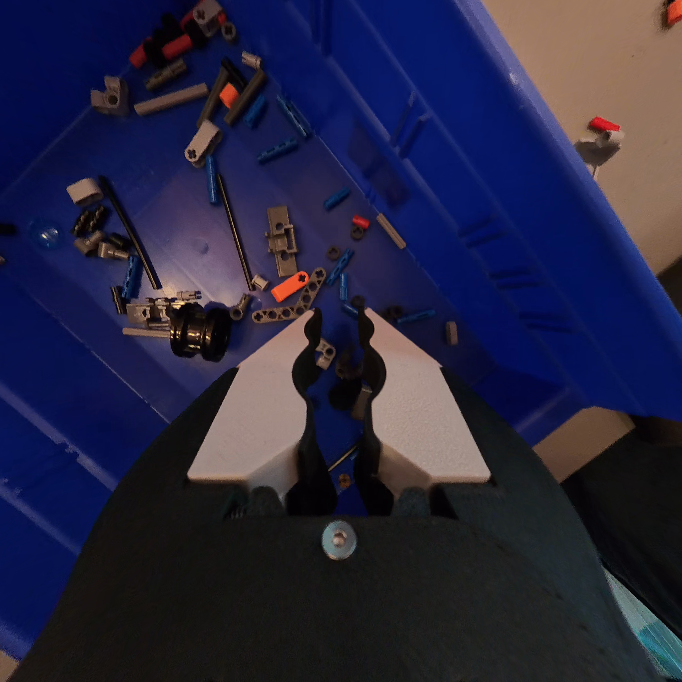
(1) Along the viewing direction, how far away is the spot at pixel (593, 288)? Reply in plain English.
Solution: Its depth is about 0.091 meters.
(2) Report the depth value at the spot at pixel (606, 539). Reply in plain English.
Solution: Its depth is about 0.266 meters.
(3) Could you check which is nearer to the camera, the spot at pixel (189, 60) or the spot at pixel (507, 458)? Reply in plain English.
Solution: Closer: the spot at pixel (507, 458)
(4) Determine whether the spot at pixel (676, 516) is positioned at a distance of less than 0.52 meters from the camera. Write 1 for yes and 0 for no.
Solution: 1
